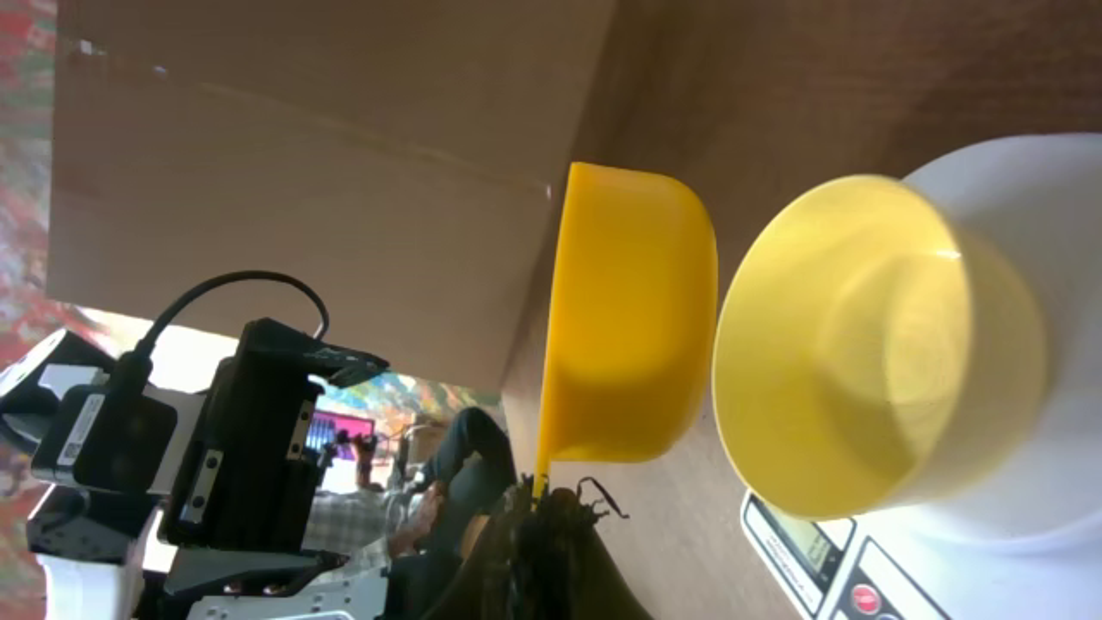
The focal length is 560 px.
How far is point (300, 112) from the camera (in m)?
0.847
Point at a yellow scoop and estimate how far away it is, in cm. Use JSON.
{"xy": [632, 290], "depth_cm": 9.6}
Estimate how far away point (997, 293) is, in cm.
15.5
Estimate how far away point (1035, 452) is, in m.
0.162
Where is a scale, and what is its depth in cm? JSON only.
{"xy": [985, 553], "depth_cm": 18.1}
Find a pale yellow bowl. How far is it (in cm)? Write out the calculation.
Pixel: (879, 367)
Opposite edges: (751, 248), (979, 476)
Size in pixels = √((979 - 751)² + (476 - 248)²) = 322 px
Actual size ≈ 11.4 cm
Depth = focal length · actual size / size in pixels = 560 · 11.4 / 322 = 19.8 cm
